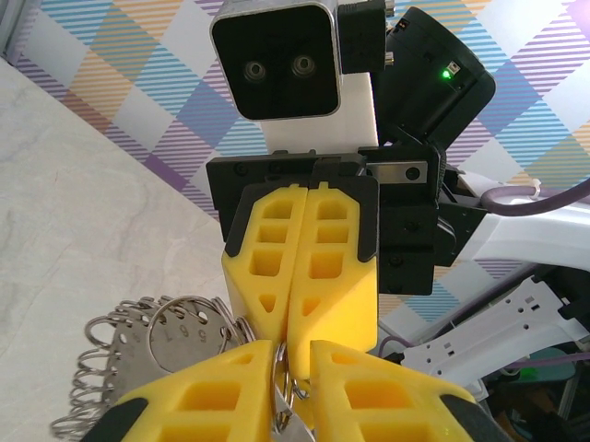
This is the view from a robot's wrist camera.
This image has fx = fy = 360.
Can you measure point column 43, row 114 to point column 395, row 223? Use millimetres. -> approx. 586 millimetres
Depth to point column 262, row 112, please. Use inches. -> approx. 5.8 inches
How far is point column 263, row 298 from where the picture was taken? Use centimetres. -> approx. 10.8 centimetres
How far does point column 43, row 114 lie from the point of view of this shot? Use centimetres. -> approx. 53.9 centimetres
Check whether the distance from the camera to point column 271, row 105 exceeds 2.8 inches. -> yes
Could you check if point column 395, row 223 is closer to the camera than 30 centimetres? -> yes
